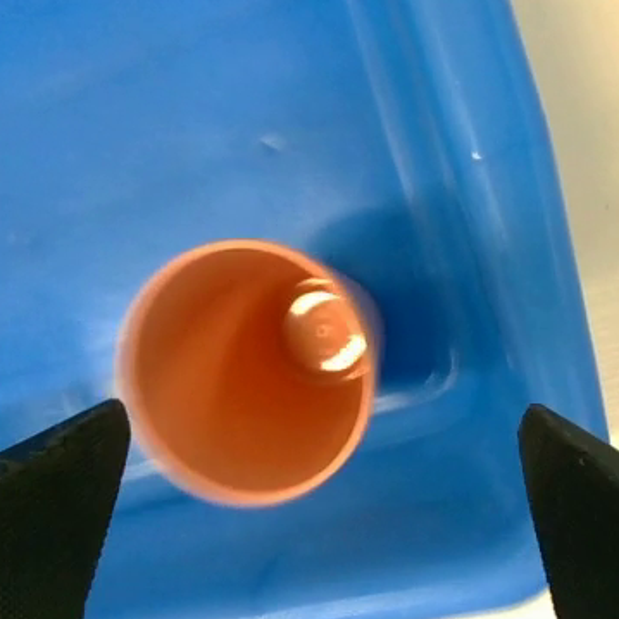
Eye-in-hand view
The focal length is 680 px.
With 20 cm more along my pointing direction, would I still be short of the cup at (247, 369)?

no

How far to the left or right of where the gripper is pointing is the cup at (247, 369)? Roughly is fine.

left by 0.04 m

